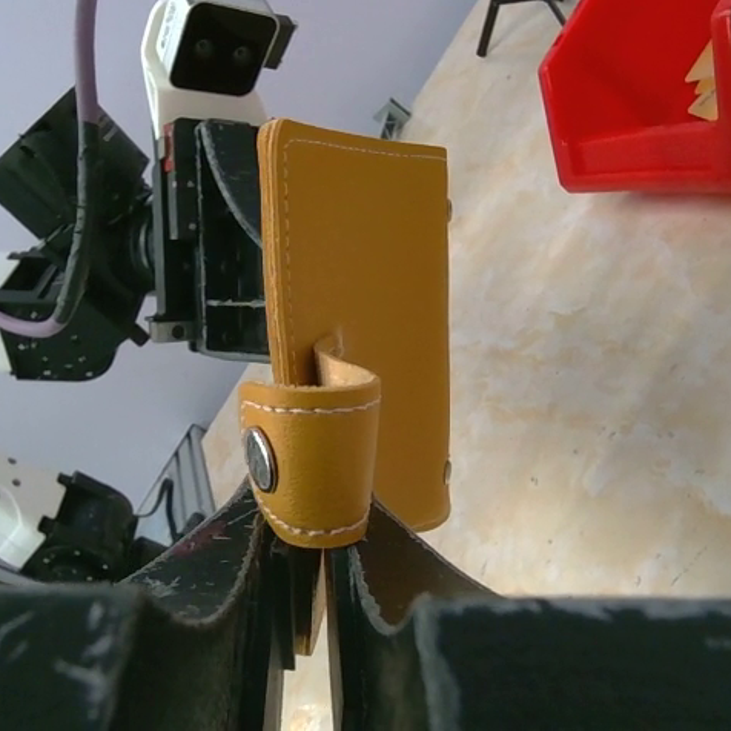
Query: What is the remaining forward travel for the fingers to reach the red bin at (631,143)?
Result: 19.9 cm
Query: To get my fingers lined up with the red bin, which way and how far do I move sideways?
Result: 14.7 cm right
